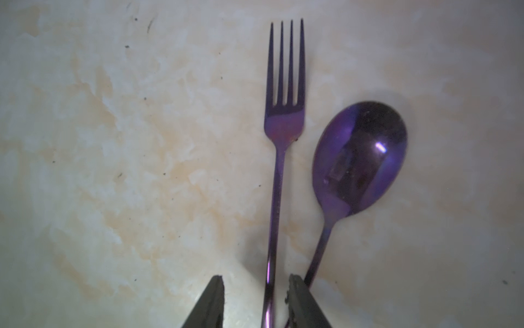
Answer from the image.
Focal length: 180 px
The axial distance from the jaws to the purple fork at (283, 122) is 45 mm.
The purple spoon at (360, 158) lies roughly 70 mm from the fingertips.
